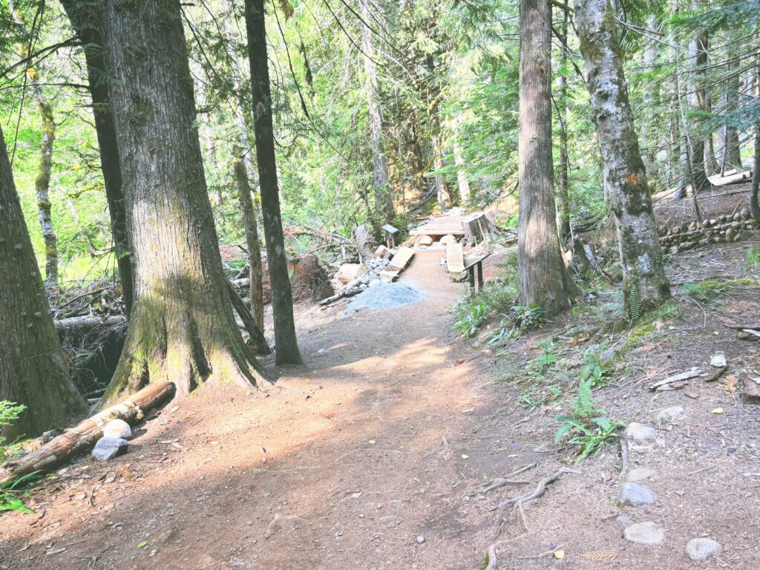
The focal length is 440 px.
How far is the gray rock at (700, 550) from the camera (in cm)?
212.5
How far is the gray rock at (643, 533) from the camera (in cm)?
234.6
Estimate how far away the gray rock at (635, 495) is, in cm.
264.1
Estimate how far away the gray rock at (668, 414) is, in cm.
333.0
